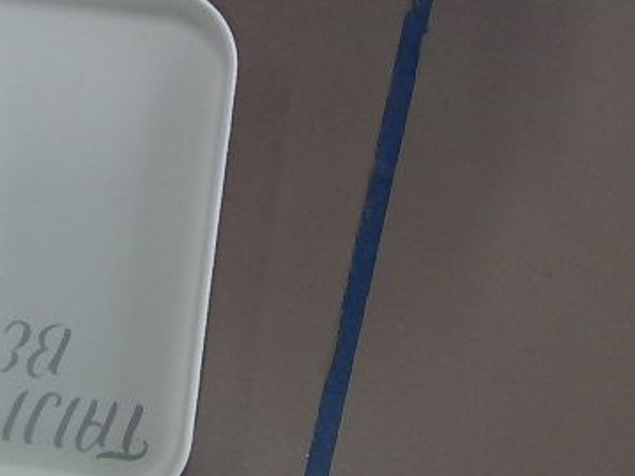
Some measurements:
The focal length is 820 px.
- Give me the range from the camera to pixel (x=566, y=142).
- 35.8 centimetres.
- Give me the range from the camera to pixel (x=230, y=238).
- 35.2 centimetres.
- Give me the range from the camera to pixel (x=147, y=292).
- 35.1 centimetres.
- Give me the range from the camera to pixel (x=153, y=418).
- 35.4 centimetres.
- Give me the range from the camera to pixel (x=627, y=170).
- 36.0 centimetres.
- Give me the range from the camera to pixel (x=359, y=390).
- 35.9 centimetres.
